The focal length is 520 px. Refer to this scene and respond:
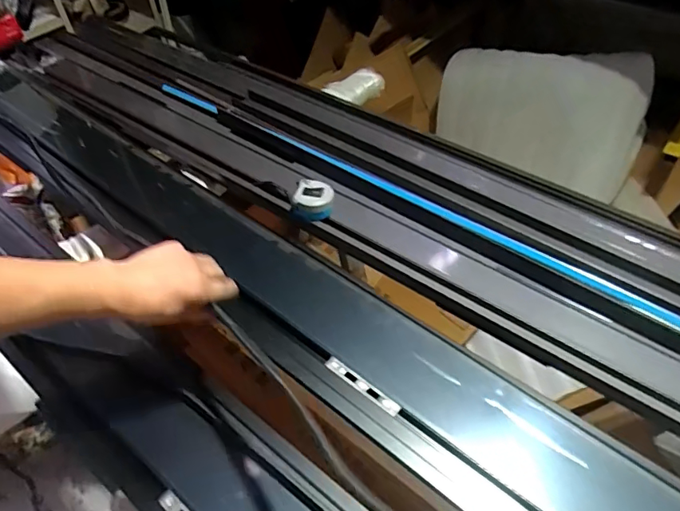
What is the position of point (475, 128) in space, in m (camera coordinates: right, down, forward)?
(0.438, -0.412, 1.673)

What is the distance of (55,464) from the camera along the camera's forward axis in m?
1.523

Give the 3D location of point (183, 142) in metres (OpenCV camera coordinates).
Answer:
(-0.312, -0.225, 1.028)

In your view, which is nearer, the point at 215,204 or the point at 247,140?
the point at 215,204

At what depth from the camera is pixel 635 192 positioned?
5.061 ft

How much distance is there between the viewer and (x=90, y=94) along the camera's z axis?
1131 mm

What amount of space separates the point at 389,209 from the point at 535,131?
3.135ft

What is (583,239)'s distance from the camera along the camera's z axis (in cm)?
87.4

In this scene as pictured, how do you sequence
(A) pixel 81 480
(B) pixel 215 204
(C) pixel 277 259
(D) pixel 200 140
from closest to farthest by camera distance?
(C) pixel 277 259, (B) pixel 215 204, (D) pixel 200 140, (A) pixel 81 480

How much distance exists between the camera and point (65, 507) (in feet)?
4.714

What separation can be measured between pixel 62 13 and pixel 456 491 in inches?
59.06

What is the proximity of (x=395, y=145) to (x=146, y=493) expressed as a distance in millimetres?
767

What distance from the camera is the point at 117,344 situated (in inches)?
29.10

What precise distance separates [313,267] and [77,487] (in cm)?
116.9

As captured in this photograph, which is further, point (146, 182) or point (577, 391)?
point (577, 391)

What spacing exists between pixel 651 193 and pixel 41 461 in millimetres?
1966

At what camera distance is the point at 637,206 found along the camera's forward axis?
1.532 meters

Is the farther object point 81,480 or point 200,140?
point 81,480

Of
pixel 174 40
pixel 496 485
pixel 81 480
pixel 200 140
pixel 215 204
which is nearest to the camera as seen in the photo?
pixel 496 485

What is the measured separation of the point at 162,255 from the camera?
22.48 inches

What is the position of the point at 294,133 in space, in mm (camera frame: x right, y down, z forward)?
(-93, -250, 1062)

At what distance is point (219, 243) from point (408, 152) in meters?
0.441

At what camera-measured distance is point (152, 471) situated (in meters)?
0.618
